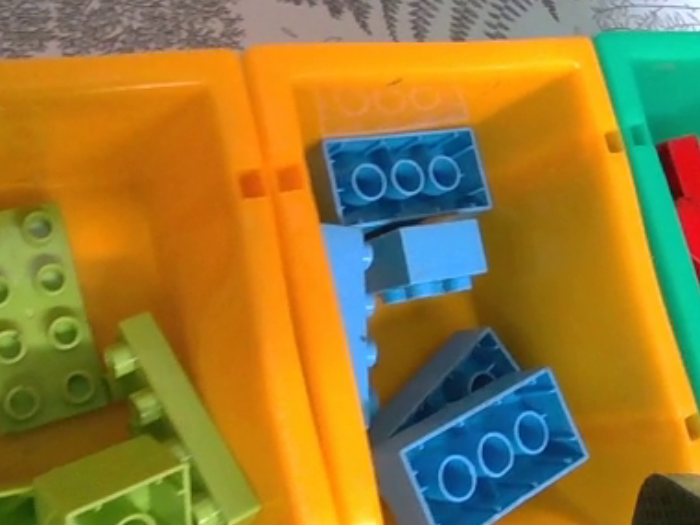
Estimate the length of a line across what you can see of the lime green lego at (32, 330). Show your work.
Physical span ≈ 6.2 cm
Opposite edges: (3, 212), (55, 419)
Apparent span = sqrt((55 - 3)^2 + (419 - 212)^2) = 213 px
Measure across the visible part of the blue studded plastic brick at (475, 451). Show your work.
Physical span ≈ 3.5 cm
Opposite edges: (451, 406), (508, 514)
Apparent span = sqrt((508 - 451)^2 + (514 - 406)^2) = 122 px
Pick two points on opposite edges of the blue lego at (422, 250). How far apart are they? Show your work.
Physical span ≈ 2.4 cm
Opposite edges: (418, 226), (430, 294)
Apparent span = sqrt((430 - 418)^2 + (294 - 226)^2) = 69 px
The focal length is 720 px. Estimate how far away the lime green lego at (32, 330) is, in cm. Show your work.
Depth = focal length * physical span / apparent span = 720 * 6.2 / 213 = 21.0 cm
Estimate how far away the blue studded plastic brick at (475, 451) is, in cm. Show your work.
Depth = focal length * physical span / apparent span = 720 * 3.5 / 122 = 20.7 cm
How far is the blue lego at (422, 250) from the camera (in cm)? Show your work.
Depth = focal length * physical span / apparent span = 720 * 2.4 / 69 = 25.0 cm
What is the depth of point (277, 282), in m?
0.168
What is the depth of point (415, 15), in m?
0.300
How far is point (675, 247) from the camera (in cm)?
21.8
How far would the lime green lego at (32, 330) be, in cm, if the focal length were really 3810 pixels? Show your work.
Depth = focal length * physical span / apparent span = 3810 * 6.2 / 213 = 110.9 cm
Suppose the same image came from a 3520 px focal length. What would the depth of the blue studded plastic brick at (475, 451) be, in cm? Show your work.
Depth = focal length * physical span / apparent span = 3520 * 3.5 / 122 = 101.0 cm
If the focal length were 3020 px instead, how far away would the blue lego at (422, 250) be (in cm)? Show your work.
Depth = focal length * physical span / apparent span = 3020 * 2.4 / 69 = 105.0 cm
